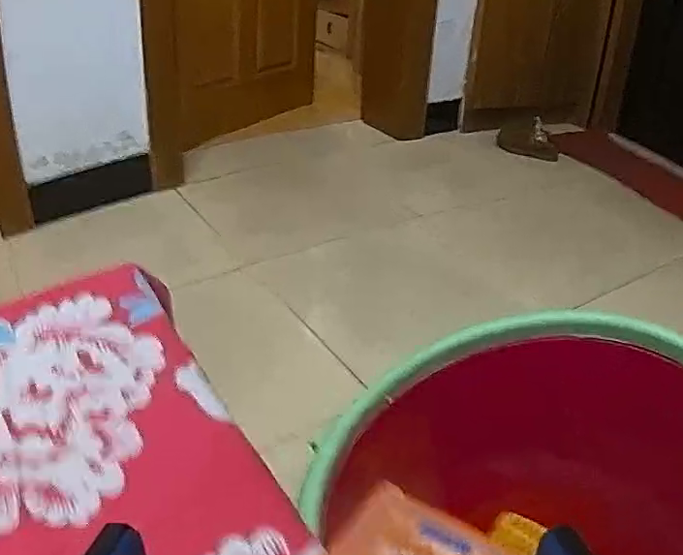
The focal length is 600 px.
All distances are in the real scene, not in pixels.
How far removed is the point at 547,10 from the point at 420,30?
58.0 cm

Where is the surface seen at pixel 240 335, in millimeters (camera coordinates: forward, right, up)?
(1120, -192, -108)

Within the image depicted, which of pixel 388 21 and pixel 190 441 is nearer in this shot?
pixel 190 441

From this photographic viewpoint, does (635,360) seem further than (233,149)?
No

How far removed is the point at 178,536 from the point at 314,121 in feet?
6.898

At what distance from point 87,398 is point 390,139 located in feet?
6.332

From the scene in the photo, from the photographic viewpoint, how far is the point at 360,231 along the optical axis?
1.481 metres

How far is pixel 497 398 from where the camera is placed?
31.3cm

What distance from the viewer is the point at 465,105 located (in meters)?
2.126

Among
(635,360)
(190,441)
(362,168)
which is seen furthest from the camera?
(362,168)

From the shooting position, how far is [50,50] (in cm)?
125.9

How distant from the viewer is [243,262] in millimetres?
1339

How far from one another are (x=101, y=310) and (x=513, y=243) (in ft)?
4.405

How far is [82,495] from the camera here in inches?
7.24

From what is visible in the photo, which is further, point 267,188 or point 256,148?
point 256,148

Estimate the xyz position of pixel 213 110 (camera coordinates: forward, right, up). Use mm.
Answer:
(1927, -425, 570)

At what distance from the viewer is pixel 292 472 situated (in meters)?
0.856

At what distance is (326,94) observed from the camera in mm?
2433

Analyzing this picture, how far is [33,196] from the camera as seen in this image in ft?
4.646

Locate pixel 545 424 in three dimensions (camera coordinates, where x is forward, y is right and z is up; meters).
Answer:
(0.325, 0.120, -0.083)

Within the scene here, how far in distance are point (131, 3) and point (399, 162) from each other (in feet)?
3.130

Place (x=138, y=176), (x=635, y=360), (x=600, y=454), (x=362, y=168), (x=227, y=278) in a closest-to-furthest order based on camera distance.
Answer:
(x=635, y=360) < (x=600, y=454) < (x=227, y=278) < (x=138, y=176) < (x=362, y=168)

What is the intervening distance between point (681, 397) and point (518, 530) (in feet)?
0.531
